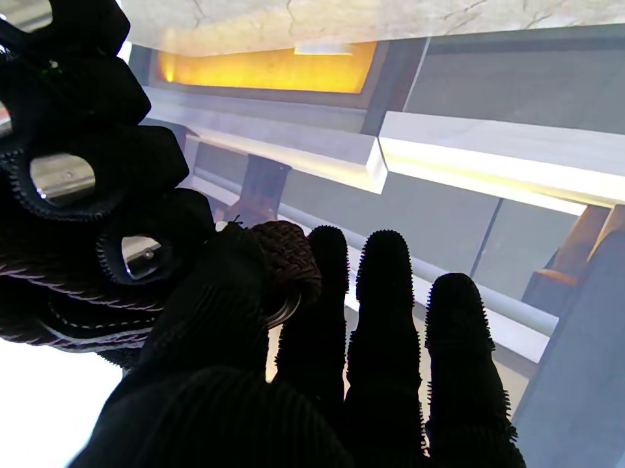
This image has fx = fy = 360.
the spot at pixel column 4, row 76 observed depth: 7.7 centimeters
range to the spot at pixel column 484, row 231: 35.7 centimeters
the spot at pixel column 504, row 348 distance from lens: 33.4 centimeters
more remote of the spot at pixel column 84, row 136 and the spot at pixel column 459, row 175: the spot at pixel column 459, row 175
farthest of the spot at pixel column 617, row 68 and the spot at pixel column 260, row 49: the spot at pixel column 260, row 49
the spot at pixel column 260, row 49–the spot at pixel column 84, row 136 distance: 59.4 centimeters
